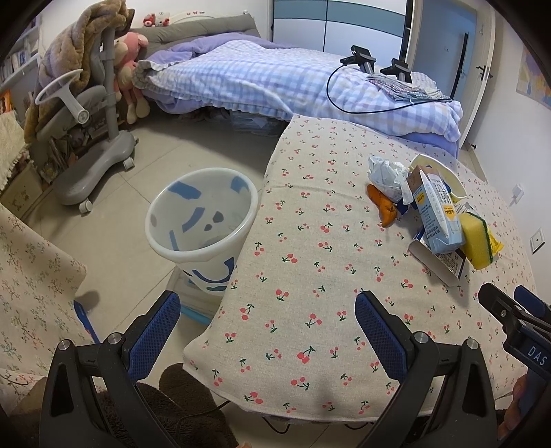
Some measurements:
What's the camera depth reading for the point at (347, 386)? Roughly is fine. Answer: 15 cm
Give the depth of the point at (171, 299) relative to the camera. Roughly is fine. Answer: 9 cm
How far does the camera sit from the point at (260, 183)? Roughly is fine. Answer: 81 cm
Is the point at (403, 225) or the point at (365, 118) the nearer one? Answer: the point at (403, 225)
